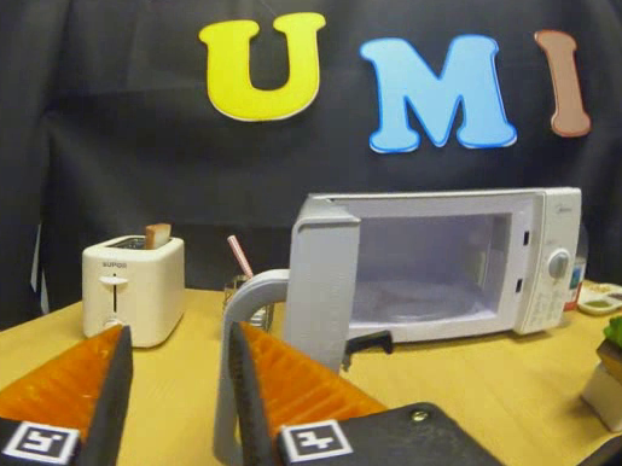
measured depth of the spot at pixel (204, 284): 0.892 metres
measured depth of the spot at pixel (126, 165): 0.873 metres
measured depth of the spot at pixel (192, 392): 0.405 metres
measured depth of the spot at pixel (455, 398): 0.381 metres
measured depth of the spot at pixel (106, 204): 0.882 metres
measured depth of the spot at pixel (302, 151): 0.857 metres
